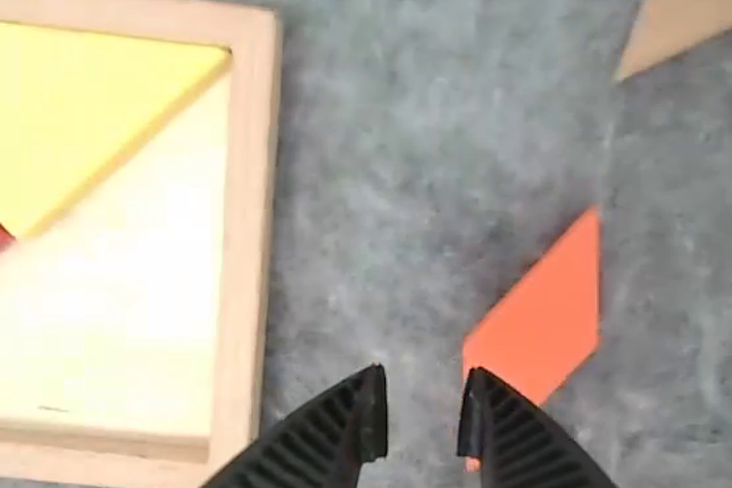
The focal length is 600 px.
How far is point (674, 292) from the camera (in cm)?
16.0
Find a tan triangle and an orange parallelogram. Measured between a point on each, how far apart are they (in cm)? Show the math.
Tan triangle: at (698, 9), depth ≈ 14.7 cm
Orange parallelogram: at (539, 322), depth ≈ 15.8 cm
Gap across the image ≈ 8.5 cm
Depth gap = 15.8 - 14.7 = 1.1 cm
Straight-line distance = sqrt(gap across the image^2 + depth gap^2) = sqrt(8.5^2 + 1.1^2) = 8.6 cm
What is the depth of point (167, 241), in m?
0.15
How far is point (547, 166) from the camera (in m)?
0.15
